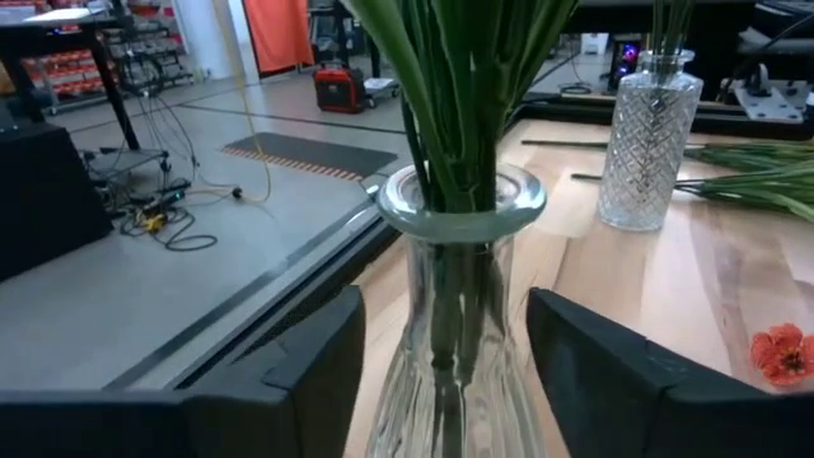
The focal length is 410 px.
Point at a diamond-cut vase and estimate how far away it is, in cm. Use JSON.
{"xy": [659, 90], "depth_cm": 29.0}
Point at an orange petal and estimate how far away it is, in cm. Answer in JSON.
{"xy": [786, 335], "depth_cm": 21.3}
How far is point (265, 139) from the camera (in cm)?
340.6
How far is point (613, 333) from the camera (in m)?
0.077
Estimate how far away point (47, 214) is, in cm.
190.6
